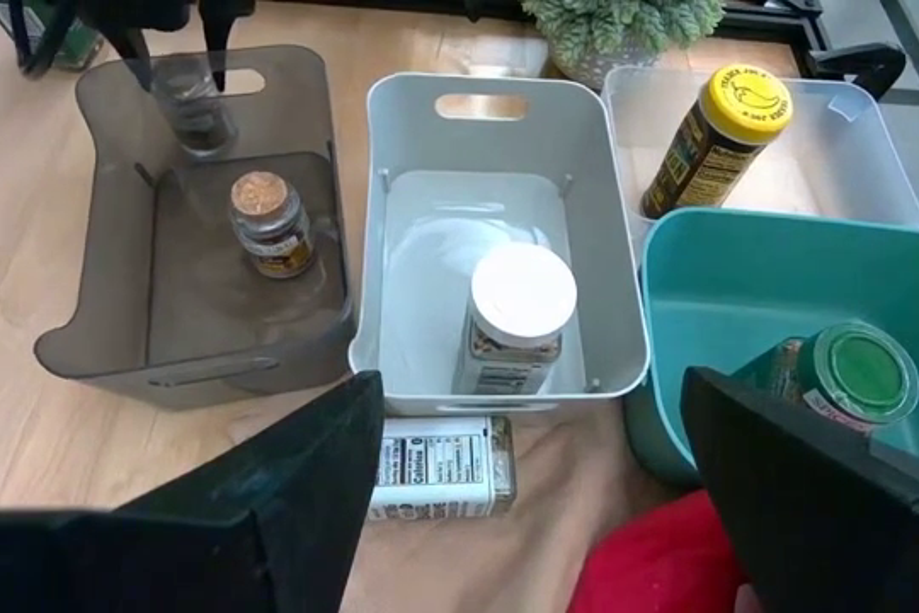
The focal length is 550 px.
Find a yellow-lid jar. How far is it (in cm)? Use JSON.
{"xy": [713, 138], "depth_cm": 31.0}
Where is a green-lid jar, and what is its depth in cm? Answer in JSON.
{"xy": [853, 378], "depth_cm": 22.7}
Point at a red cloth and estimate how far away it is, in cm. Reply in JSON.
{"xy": [664, 562], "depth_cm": 26.1}
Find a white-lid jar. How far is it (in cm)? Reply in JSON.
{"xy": [518, 320], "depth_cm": 22.7}
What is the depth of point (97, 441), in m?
0.298
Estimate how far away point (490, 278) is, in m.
0.235
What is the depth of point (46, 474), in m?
0.289
